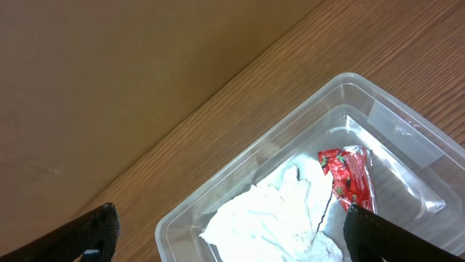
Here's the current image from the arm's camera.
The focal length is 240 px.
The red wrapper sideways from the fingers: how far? Right by 15.1 centimeters
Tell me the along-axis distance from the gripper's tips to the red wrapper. Approximately 19.4 centimeters
